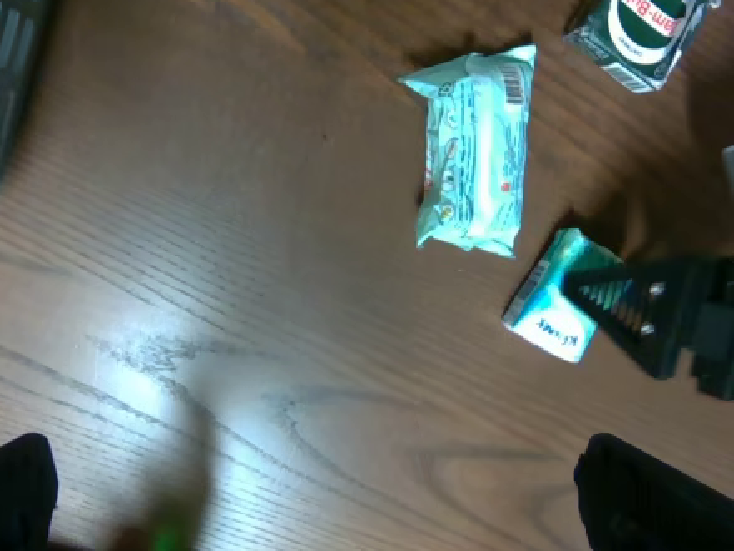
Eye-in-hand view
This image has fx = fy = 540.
pixel (616, 277) depth: 30.8 cm
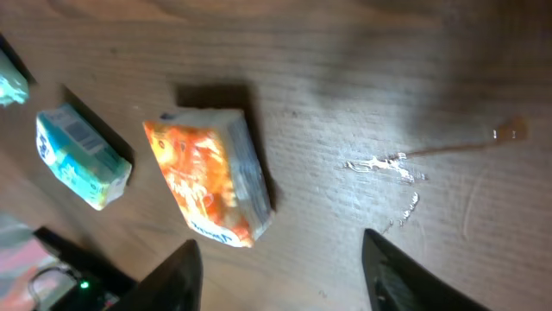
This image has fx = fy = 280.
pixel (203, 110) depth: 14.8 cm
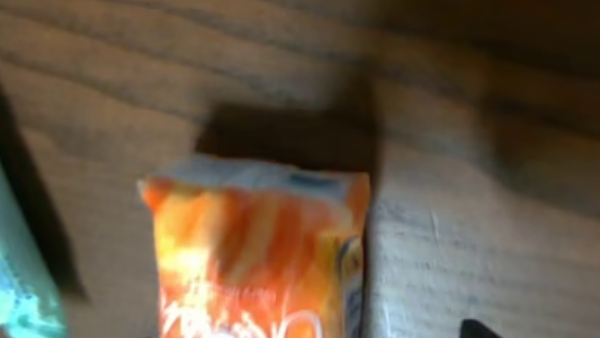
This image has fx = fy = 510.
pixel (531, 257) depth: 12.4 cm
